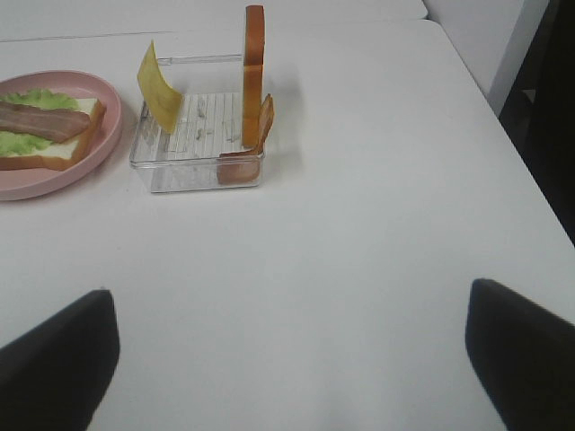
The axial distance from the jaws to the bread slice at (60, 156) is 0.369 m.
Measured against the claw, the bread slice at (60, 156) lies left.
